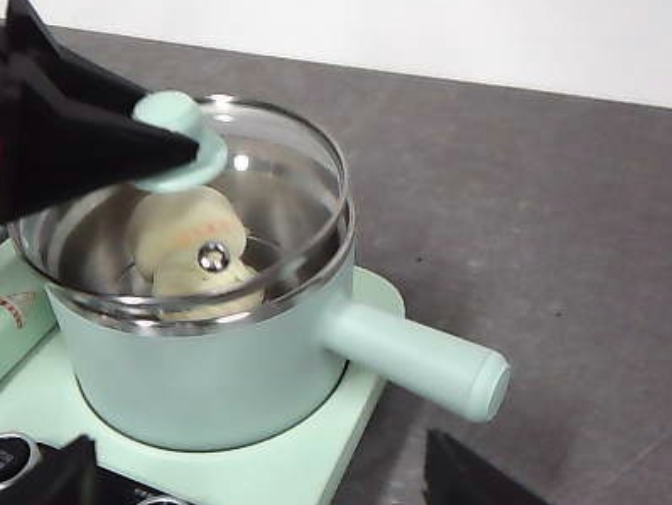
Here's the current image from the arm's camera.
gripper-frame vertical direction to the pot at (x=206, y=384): down
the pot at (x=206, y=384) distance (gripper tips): 219 mm
